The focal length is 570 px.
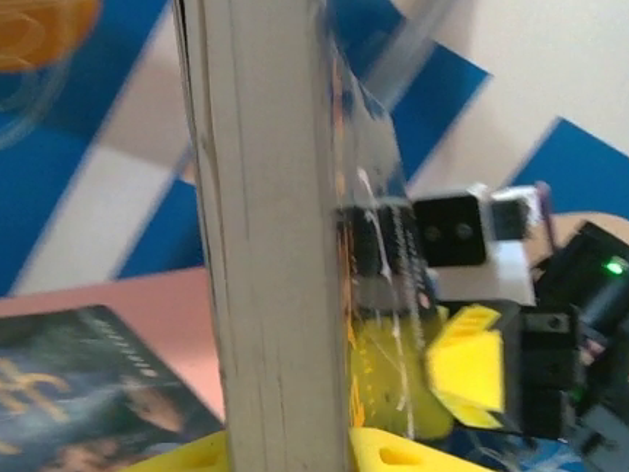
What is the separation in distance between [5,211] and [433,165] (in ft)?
1.85

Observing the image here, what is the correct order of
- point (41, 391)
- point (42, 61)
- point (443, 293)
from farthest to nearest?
point (42, 61)
point (443, 293)
point (41, 391)

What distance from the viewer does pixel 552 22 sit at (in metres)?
0.78

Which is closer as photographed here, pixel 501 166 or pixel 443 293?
pixel 443 293

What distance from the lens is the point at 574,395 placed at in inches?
11.31

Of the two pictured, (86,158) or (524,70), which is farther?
(524,70)

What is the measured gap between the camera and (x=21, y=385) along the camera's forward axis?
222 mm

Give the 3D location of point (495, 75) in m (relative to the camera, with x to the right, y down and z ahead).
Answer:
(0.252, -0.224, 0.808)

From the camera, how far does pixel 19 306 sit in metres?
0.32

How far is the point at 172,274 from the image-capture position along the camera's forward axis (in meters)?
0.48

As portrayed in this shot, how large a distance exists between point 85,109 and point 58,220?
0.13 metres

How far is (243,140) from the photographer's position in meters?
0.06

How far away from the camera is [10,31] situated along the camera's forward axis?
1.459 feet

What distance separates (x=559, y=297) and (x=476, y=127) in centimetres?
50.7

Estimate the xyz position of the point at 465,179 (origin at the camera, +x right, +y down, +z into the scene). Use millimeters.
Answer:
(212, -79, 819)

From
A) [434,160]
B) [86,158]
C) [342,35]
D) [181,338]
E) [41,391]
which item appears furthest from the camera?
[434,160]

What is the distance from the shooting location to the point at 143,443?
244 mm

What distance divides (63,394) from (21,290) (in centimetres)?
44.3

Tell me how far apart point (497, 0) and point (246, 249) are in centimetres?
86.3

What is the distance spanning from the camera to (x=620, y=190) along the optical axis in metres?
0.73

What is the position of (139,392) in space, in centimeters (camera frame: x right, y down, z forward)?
(-8.4, 7.5, 26.9)

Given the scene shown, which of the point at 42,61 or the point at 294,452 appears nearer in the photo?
the point at 294,452

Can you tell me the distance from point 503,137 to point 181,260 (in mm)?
479
